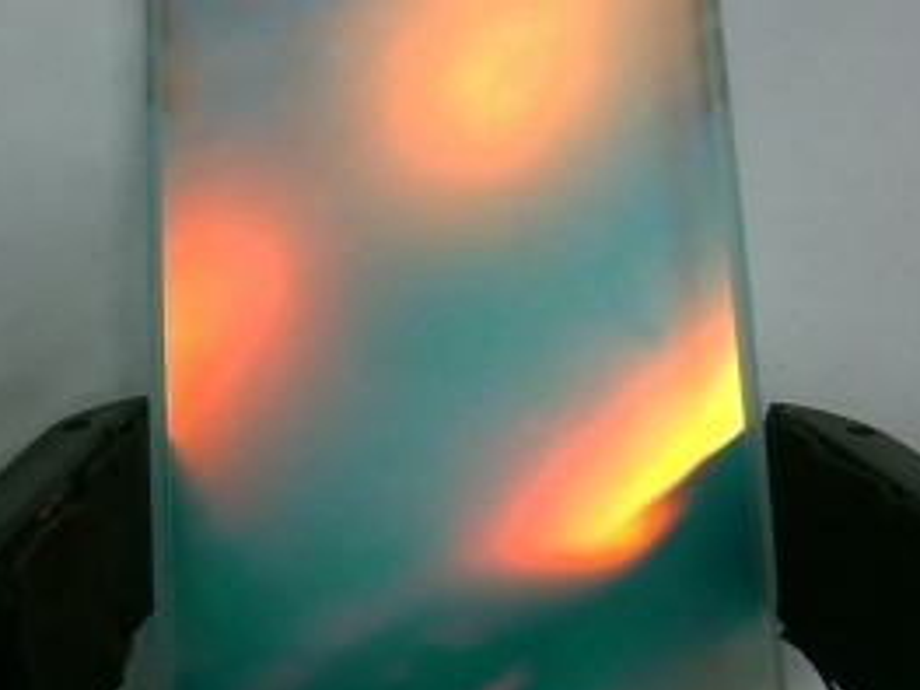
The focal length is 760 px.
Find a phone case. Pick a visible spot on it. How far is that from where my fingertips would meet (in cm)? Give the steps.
Where the fingertips would meet: at (454, 464), depth: about 11.2 cm
Phone case: at (463, 607), depth: about 8.2 cm
Forward = object depth - fingertip depth = 8.2 - 11.2 = -3.0 cm
Right of the fingertips: about -0.2 cm
Down from the fingertips: about 1.4 cm
Straight-line distance = sqrt(forward^2 + right^2 + down^2) = sqrt((-3.0)^2 + (-0.2)^2 + 1.4^2) = 3.3 cm
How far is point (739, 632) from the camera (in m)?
0.082
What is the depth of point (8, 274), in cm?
10.0
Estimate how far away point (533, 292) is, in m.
0.086
